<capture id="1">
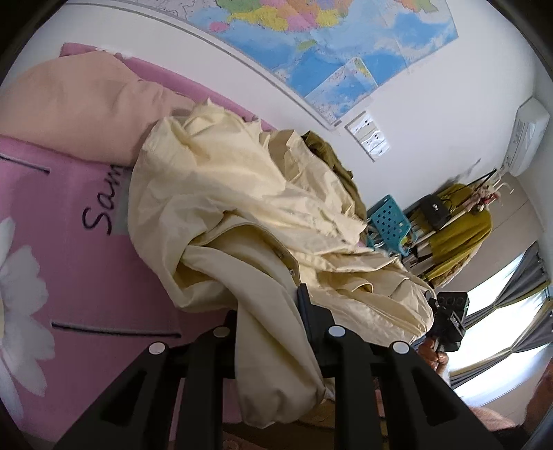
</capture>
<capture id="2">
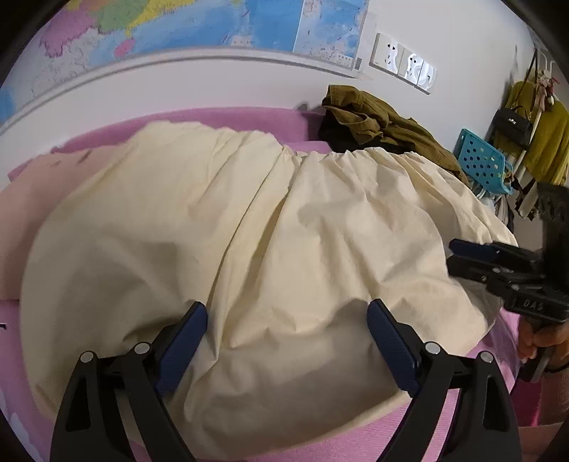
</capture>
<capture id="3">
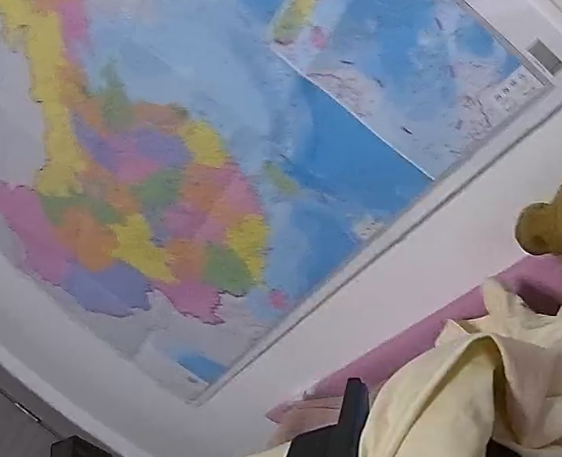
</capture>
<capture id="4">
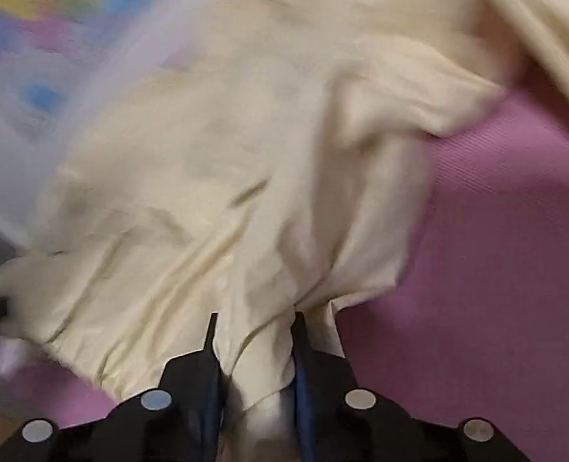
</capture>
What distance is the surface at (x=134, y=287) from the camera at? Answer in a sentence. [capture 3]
It's roughly 74.5 centimetres from the lens.
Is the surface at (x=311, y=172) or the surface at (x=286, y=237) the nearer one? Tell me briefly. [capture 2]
The surface at (x=286, y=237), it seems.
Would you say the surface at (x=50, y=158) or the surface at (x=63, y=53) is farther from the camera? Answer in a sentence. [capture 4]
The surface at (x=50, y=158) is further.
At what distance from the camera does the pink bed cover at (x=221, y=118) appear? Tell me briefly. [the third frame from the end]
Maybe 30.2 centimetres.
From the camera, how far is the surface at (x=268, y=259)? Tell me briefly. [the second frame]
12.4 centimetres.
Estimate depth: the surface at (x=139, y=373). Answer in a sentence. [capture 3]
It's roughly 98.3 centimetres from the lens.
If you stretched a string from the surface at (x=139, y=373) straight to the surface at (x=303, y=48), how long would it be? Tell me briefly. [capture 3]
Best guess: 81.9 centimetres.
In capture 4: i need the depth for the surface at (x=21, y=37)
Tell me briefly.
55.8 centimetres or so.
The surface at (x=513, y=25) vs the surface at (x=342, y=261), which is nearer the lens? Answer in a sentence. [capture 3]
The surface at (x=513, y=25) is the nearer one.
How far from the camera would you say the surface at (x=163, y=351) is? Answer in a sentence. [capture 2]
I'd say 6.6 centimetres.
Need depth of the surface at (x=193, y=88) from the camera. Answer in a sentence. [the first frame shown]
It's about 34.1 centimetres away.
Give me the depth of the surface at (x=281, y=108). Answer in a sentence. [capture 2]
The camera is 34.0 centimetres from the surface at (x=281, y=108).
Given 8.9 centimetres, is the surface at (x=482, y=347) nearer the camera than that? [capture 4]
no
